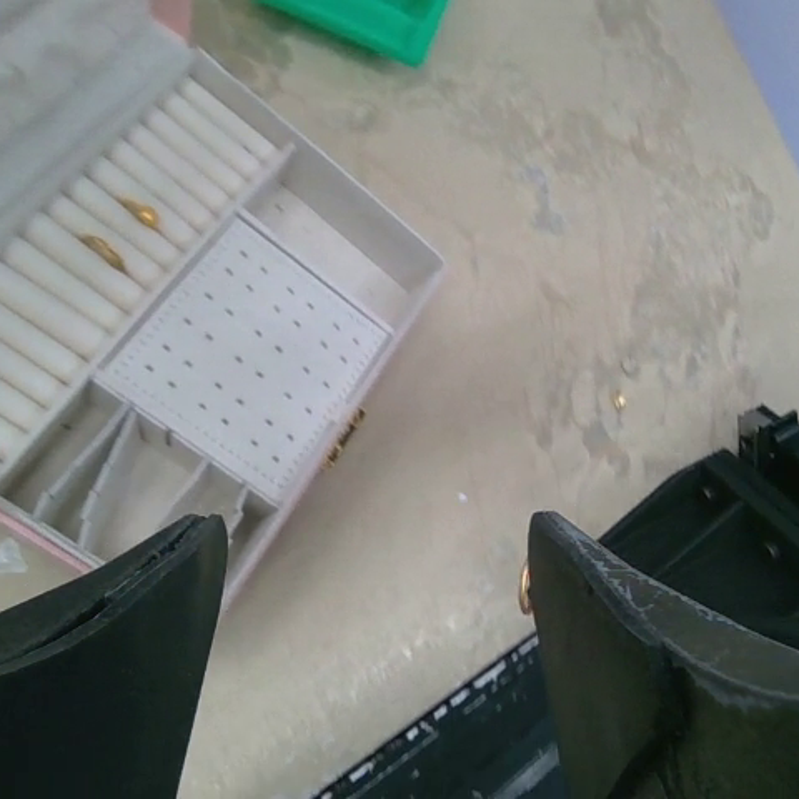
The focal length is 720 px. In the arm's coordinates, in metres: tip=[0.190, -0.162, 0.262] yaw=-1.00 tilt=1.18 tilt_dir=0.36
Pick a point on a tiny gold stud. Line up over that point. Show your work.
Tiny gold stud: pixel (94, 242)
Where the gripper would land: (177, 585)
Offset right in the image ≈ -0.061 m
Offset up in the image ≈ 0.142 m
Image right, in the arm's axes = (cos(yaw), sin(yaw)) = (cos(-1.00), sin(-1.00)) = (0.540, -0.841)
Image up, in the arm's axes = (-sin(yaw), cos(yaw)) = (0.841, 0.540)
Move = offset right × image right + offset up × image up = -0.061 × (0.540, -0.841) + 0.142 × (0.841, 0.540) = (0.086, 0.128) m
New position = tip + move = (0.190, -0.162) + (0.086, 0.128) = (0.276, -0.034) m
Length of the move = √(0.086² + 0.128²) = 0.154 m
Lined up to begin with (within 0.02 m)? 0.154 ≥ 0.02, so no
